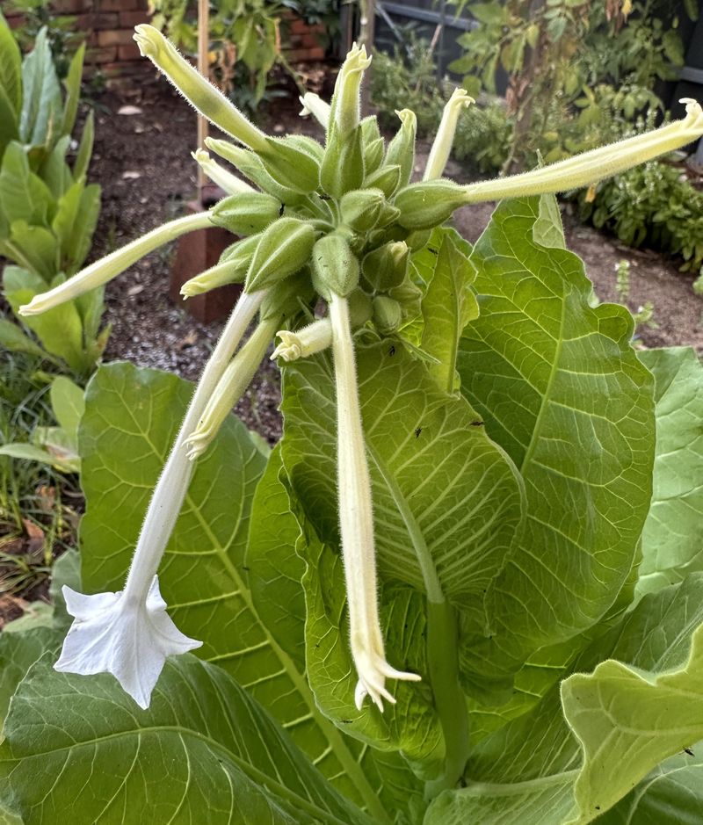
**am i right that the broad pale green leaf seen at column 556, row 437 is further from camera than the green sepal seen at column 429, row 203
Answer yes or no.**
Yes

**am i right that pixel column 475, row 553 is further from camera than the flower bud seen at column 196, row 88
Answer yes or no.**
Yes

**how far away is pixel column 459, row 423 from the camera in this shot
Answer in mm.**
Somewhere near 284 millimeters.

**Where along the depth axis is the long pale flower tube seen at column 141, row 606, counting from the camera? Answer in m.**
That's 0.289 meters.

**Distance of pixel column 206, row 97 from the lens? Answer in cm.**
That's 26.9 centimeters.

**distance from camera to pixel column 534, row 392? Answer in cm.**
It's 32.8 centimeters away.

